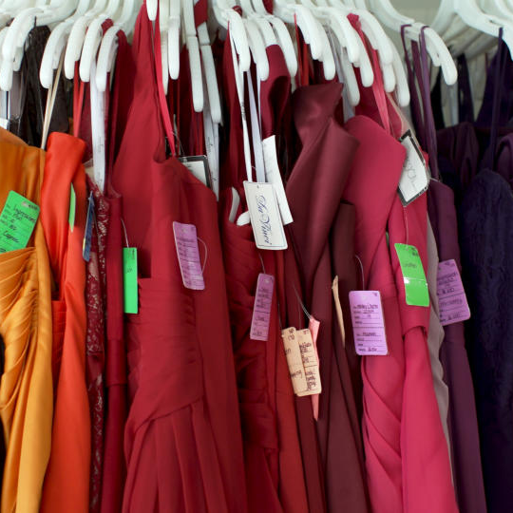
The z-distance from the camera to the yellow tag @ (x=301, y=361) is 101 centimetres.
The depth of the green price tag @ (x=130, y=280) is 98 centimetres.
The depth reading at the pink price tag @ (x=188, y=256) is 97 centimetres.
